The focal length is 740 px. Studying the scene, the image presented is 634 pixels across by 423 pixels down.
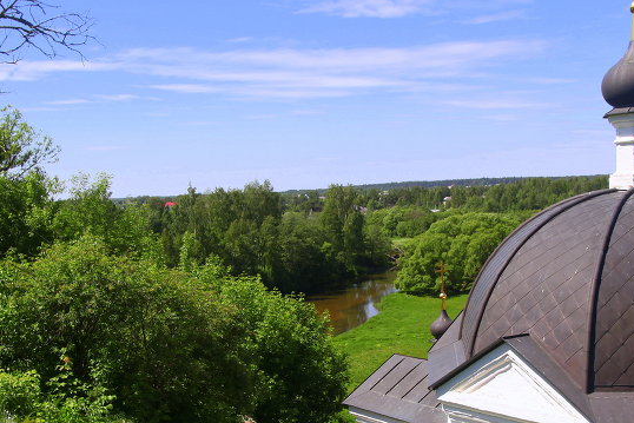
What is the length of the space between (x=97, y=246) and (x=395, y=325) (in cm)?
4025

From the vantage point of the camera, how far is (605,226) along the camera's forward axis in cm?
906

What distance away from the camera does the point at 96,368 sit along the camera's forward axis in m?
11.8

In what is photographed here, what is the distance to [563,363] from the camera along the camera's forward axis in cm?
813

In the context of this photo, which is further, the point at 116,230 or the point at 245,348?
the point at 116,230

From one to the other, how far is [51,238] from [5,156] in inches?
131

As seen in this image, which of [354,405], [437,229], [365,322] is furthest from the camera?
[437,229]

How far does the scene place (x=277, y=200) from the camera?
73.0 metres

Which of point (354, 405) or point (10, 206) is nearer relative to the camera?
point (354, 405)

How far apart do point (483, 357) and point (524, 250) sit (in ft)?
6.21

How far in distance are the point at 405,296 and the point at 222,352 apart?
5505 cm

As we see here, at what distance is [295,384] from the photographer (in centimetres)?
2321

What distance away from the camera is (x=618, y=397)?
25.1ft

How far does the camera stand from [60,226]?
71.1 feet

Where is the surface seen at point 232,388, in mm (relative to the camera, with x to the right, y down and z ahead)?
(-1626, 3439, 14141)

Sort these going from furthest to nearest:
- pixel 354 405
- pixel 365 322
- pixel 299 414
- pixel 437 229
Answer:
pixel 437 229 → pixel 365 322 → pixel 299 414 → pixel 354 405

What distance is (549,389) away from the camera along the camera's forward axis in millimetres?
7882

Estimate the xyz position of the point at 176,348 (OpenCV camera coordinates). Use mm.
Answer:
(-2457, 2415, 12904)

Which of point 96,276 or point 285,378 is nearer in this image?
point 96,276

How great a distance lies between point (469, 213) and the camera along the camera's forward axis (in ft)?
254

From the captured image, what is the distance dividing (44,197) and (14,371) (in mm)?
12032

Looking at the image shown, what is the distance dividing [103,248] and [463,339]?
304 inches

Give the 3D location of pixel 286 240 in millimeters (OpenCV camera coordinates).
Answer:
(-2635, 2784, 66385)
